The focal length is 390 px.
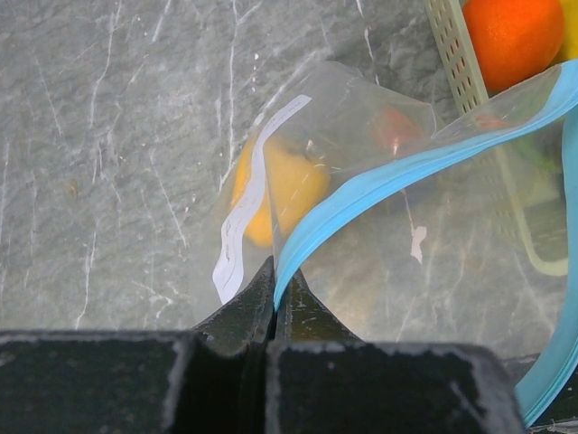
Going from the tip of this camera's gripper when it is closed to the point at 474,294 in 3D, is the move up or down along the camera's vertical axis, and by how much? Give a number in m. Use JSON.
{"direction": "down", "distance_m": 0.051}

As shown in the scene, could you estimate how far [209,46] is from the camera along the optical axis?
1.202 feet

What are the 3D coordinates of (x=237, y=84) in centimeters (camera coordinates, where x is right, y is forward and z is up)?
(-4.8, 36.5, 12.3)

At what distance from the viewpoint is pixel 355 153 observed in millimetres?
341

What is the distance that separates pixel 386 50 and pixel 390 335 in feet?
0.85

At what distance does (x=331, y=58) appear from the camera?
35.0 centimetres

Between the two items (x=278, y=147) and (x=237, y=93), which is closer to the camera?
(x=278, y=147)

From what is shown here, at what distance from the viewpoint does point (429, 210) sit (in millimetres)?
346

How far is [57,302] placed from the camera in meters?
0.41

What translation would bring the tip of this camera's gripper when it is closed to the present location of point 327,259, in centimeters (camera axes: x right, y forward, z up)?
(3.8, 21.3, -2.1)

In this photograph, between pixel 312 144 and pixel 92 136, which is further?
pixel 92 136

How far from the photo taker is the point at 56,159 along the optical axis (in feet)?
1.30

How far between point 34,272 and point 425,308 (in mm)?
394

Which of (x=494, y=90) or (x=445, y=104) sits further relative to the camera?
(x=445, y=104)

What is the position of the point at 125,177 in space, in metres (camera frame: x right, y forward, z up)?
(-0.161, 0.387, 0.039)

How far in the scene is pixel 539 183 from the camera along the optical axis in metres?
0.31

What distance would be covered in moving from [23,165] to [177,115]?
0.17 metres

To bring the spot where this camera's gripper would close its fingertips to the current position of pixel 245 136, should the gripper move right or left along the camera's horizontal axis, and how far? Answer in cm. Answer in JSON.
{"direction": "left", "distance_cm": 3.9}

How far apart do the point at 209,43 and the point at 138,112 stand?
0.312ft

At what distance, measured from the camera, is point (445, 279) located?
13.67 inches

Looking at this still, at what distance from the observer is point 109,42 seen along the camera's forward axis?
380 millimetres

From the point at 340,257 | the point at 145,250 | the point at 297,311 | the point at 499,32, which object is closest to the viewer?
the point at 297,311

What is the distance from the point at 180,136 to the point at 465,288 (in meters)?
0.30

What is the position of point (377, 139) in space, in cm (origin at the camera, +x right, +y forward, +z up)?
(7.9, 34.1, 6.8)

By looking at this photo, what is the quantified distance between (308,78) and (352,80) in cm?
4.0

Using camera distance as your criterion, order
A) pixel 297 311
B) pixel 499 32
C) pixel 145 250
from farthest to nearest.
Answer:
pixel 145 250
pixel 499 32
pixel 297 311

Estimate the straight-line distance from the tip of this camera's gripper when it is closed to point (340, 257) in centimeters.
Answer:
21.8
